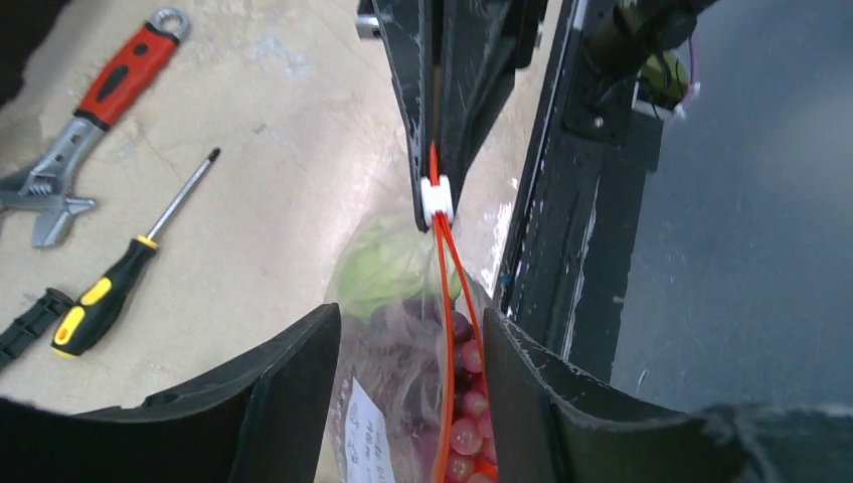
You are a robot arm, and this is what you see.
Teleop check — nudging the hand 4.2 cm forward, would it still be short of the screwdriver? Yes.
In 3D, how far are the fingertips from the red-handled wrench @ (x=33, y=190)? 38.1 cm.
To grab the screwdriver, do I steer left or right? The screwdriver? left.
